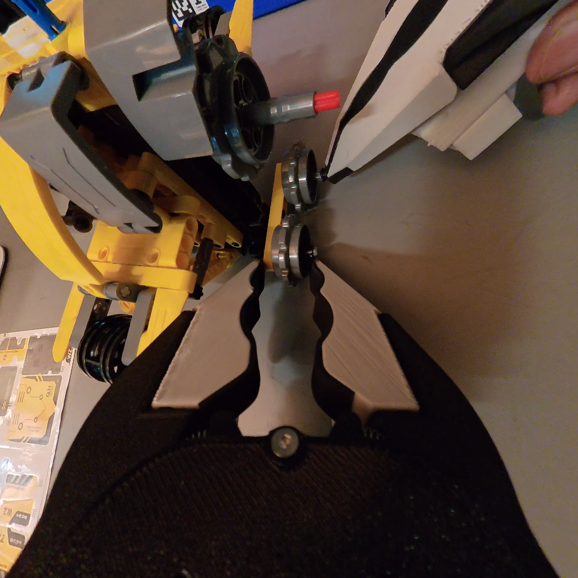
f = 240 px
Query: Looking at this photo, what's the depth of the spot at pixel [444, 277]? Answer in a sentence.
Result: That's 13.0 cm.
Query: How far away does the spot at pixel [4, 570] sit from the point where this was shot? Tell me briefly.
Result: Maybe 17.2 cm.
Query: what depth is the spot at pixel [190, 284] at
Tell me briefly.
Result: Estimated at 9.5 cm.
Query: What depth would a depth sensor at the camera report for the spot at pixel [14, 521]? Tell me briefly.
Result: About 18.1 cm from the camera.
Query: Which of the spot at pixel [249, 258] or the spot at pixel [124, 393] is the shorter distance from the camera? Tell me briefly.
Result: The spot at pixel [124, 393], it seems.
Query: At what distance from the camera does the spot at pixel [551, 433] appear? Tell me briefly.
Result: About 10.2 cm from the camera.
